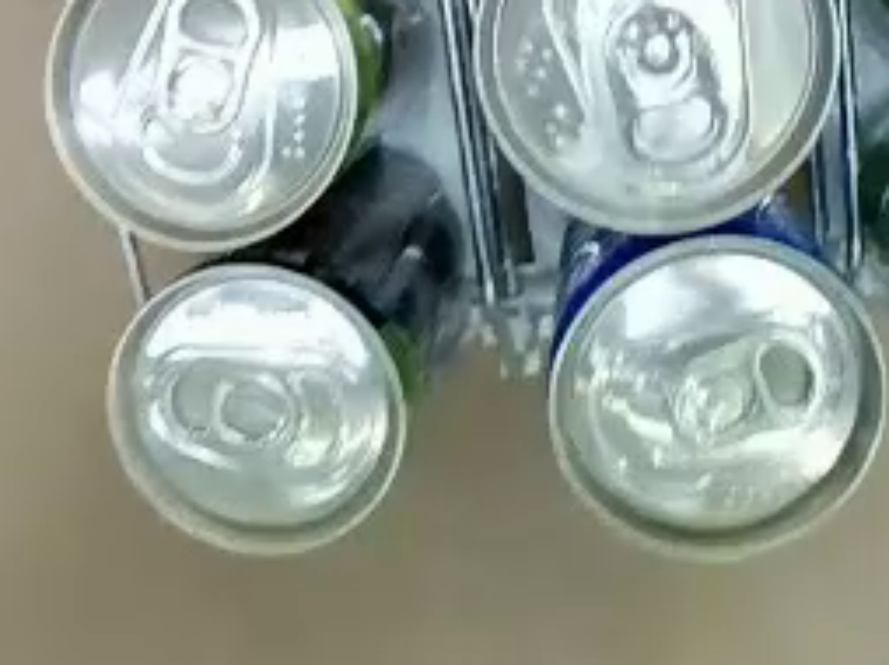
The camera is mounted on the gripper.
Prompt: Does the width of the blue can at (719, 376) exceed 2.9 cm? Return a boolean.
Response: True

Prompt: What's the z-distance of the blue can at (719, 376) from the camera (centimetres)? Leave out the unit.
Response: 18.7

